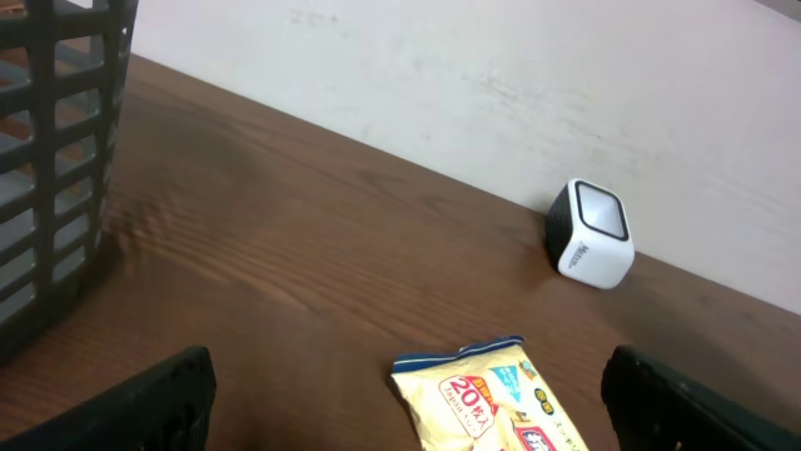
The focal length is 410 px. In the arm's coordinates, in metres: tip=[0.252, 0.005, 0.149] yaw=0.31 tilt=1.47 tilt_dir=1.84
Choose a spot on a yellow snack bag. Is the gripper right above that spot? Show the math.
Yellow snack bag: at (477, 393)
Spot straight below the gripper: below the image
Error right in the image ~ 0.101 m
Error up in the image ~ 0.099 m
Image right, in the arm's axes = (cos(yaw), sin(yaw)) = (cos(0.31), sin(0.31)) = (0.952, 0.305)
Image up, in the arm's axes = (-sin(yaw), cos(yaw)) = (-0.305, 0.952)
Move = error right * image right + error up * image up = 0.101 * (0.952, 0.305) + 0.099 * (-0.305, 0.952) = (0.066, 0.125) m
New position = tip + move = (0.252, 0.005) + (0.066, 0.125) = (0.318, 0.130) m
Length of the move = sqrt(0.066**2 + 0.125**2) = 0.141 m
Lined up (within 0.02 m)? 0.141 >= 0.02, so no
